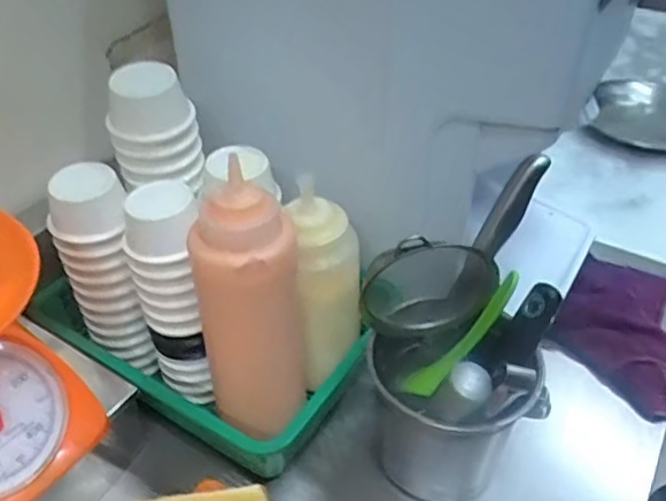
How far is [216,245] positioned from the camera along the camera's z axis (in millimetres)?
444

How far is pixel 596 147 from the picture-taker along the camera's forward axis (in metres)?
0.940

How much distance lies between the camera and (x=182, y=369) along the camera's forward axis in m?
0.594

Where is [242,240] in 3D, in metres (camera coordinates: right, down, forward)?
(-0.061, -0.007, 0.437)

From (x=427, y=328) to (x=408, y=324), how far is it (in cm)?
1.7

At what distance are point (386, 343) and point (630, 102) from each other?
81.3 cm

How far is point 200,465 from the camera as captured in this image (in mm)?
579

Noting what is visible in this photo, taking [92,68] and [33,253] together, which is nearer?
[33,253]

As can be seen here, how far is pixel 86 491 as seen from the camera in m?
0.562

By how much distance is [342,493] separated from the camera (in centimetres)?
55.7

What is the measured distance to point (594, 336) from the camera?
0.650 metres

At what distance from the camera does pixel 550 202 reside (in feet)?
2.633

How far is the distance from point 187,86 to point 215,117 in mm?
40

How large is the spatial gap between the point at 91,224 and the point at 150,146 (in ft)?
0.266

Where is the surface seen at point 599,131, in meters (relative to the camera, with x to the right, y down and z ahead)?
(0.391, -0.174, 0.943)

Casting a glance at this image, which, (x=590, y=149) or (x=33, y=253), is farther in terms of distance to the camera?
(x=590, y=149)

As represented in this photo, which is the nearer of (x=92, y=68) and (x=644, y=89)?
(x=92, y=68)

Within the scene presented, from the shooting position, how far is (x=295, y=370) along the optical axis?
0.549 m

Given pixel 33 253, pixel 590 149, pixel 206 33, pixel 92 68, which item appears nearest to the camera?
pixel 33 253

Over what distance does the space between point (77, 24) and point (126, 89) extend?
14.8 centimetres

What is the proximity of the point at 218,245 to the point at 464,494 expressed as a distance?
29.8cm

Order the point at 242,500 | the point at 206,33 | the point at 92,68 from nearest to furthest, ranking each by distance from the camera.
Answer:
the point at 242,500, the point at 206,33, the point at 92,68

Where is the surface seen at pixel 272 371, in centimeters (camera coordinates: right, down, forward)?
(-4.9, 9.9, 52.8)
